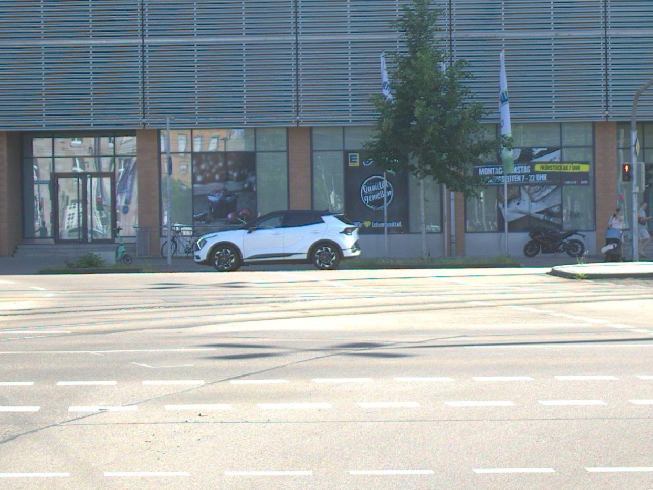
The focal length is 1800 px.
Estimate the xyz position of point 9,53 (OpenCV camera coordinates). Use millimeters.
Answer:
(-11139, -6670, 63458)

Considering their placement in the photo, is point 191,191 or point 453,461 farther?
point 191,191

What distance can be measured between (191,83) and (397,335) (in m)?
43.9

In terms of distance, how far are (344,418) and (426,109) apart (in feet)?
137

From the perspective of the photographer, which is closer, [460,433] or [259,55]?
[460,433]

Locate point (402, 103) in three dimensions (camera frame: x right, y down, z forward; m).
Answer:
(2.28, -4.19, 53.60)

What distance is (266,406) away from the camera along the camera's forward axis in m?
13.4

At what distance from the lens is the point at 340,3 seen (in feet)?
205

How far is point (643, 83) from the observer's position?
203 feet

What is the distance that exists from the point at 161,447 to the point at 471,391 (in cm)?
381

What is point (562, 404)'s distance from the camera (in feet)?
44.1

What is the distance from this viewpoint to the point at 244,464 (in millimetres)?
10599

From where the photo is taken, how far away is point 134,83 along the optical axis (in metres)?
63.0

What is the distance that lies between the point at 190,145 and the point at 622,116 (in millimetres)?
15131

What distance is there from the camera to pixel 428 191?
207ft

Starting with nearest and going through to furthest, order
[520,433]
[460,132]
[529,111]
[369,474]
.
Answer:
[369,474] < [520,433] < [460,132] < [529,111]

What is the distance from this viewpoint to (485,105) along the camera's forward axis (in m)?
52.8

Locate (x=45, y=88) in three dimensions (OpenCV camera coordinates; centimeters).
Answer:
(-985, -545, 6335)

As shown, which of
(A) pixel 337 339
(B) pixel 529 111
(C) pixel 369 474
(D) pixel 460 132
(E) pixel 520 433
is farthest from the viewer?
(B) pixel 529 111

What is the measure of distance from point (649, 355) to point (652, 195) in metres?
37.3

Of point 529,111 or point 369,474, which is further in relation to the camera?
point 529,111

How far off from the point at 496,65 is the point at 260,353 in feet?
150

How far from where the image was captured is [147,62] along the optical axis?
207ft
